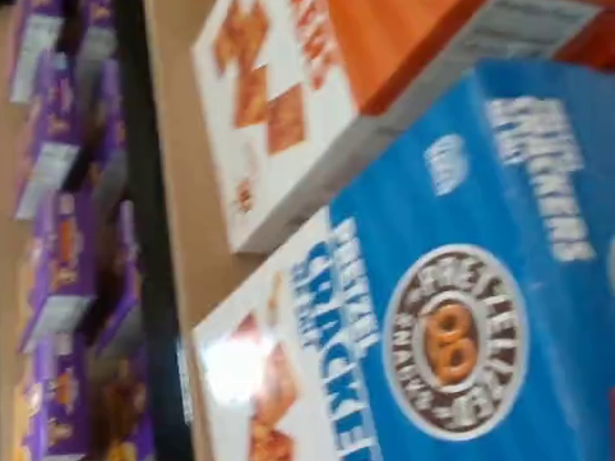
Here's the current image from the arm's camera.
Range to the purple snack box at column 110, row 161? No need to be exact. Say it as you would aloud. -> one hundred two centimetres
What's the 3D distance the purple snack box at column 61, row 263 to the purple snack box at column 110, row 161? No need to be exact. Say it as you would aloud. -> twenty centimetres
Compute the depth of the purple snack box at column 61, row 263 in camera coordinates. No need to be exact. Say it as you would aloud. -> eighty-nine centimetres
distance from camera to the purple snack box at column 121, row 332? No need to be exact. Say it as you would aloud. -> ninety-nine centimetres
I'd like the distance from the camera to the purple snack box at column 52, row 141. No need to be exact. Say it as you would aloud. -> ninety-six centimetres
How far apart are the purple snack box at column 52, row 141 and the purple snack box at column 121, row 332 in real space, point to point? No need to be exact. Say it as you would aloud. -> twenty-five centimetres
